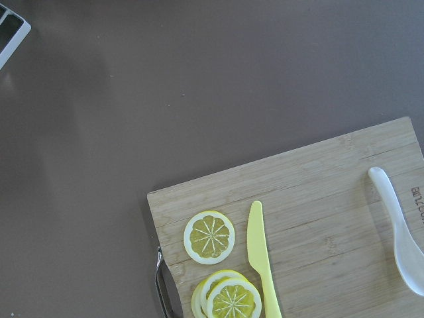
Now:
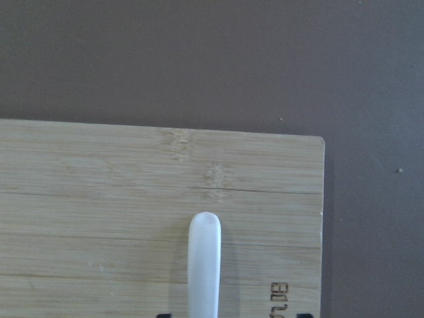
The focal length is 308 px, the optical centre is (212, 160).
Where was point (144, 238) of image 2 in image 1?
[349, 189]
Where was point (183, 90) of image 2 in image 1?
[332, 116]
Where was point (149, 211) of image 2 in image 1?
[346, 176]
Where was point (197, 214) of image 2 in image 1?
[369, 169]
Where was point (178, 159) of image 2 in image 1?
[350, 148]
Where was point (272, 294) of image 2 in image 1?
[413, 194]
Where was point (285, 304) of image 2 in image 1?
[420, 196]
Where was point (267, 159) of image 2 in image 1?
[388, 135]
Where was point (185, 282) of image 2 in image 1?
[374, 202]
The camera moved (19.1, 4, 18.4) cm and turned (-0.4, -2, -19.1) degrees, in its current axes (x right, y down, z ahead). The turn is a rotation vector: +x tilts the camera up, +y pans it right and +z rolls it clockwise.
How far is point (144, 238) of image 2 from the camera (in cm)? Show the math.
Same point in image 1: (349, 189)
Lens distortion: small
Corrected for the turn = (349, 189) rotated by (0.4, 2, 19.1) degrees = (345, 233)
Parallax in x = 345 - 144 = 201 px
Pixels from centre = 345 - 212 = 133 px
Depth = (focal length * move right - pixels from centre * move ahead) / parallax = (308 * 19.1 - 133 * 18.4) / 201 = (5882.8 - 2447.2) / 201 = 3435.6 / 201 = 17.1 cm
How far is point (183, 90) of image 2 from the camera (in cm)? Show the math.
Same point in image 1: (332, 116)
Lens distortion: small
Corrected for the turn = (332, 116) rotated by (0.4, 2, 19.1) degrees = (353, 157)
Parallax in x = 353 - 183 = 170 px
Pixels from centre = 353 - 212 = 141 px
Depth = (focal length * move right - pixels from centre * move ahead) / parallax = (308 * 19.1 - 141 * 18.4) / 170 = (5882.8 - 2594.4) / 170 = 3288.4 / 170 = 19.3 cm
